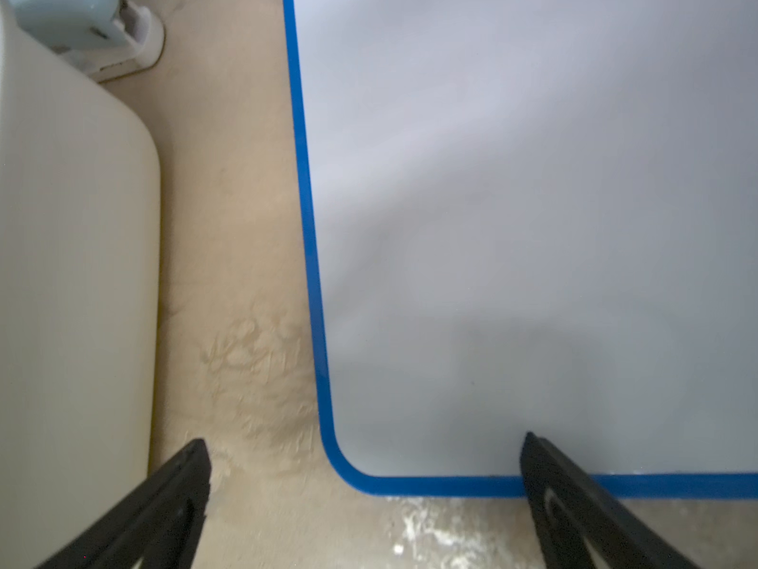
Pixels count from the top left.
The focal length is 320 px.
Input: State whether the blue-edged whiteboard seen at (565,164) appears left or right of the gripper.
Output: right
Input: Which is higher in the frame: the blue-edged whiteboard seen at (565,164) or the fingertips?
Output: the blue-edged whiteboard seen at (565,164)
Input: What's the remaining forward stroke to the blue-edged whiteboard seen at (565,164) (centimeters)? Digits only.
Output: 5.2
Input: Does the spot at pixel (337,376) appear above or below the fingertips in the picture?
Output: above
